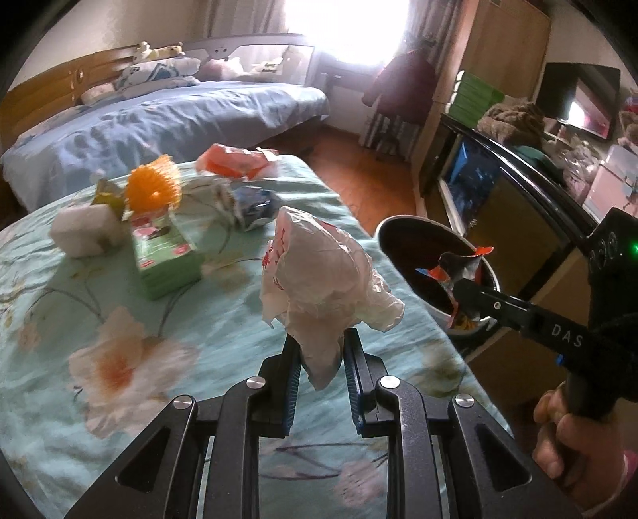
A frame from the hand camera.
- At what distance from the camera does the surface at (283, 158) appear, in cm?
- I'd say 37.2 centimetres.
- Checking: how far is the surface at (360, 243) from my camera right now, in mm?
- Maybe 257 millimetres.
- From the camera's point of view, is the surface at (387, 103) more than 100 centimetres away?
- yes
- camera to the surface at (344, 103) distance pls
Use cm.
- 208.4 centimetres, roughly.
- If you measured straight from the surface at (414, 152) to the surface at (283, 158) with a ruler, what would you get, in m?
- Roughly 2.072 metres.
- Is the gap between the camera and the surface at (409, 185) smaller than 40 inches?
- no
